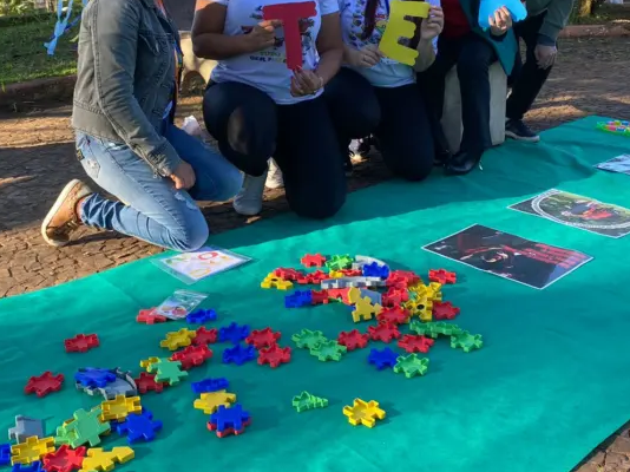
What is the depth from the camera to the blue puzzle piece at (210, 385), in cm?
219.7
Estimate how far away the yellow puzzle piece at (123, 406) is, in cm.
207.2
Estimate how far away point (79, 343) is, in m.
2.426
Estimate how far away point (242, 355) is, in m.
2.375
